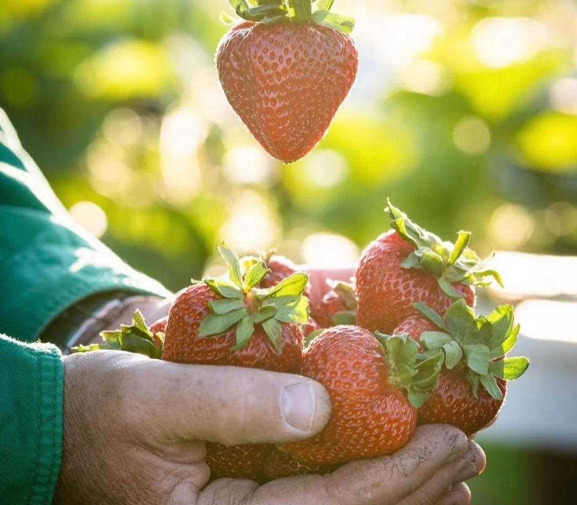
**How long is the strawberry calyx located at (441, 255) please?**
About 5 centimeters

